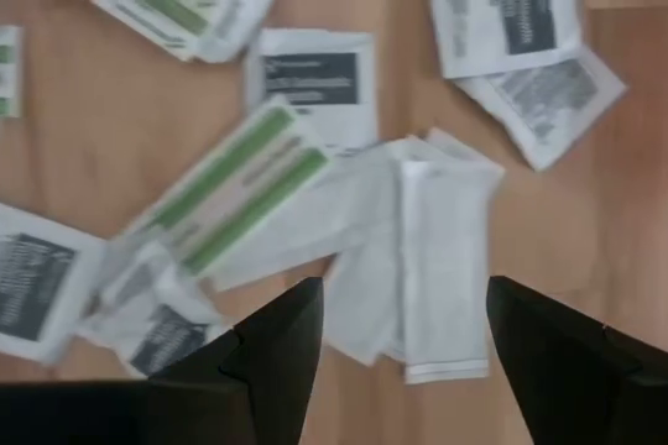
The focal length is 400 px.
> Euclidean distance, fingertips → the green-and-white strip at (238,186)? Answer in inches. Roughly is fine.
It's 3 in.
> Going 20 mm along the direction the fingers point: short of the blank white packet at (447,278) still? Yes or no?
Yes
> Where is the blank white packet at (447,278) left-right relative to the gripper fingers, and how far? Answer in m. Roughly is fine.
Just about 0.02 m to the right.
